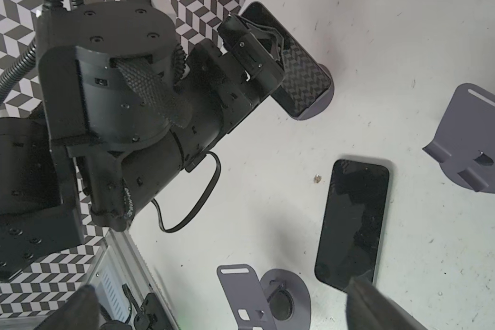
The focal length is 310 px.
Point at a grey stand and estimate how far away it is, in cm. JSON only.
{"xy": [262, 307], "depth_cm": 36.3}
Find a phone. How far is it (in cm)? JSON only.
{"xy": [357, 192], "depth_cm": 39.4}
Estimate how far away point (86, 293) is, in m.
0.086
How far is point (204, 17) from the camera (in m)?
0.698
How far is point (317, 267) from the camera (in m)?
0.403
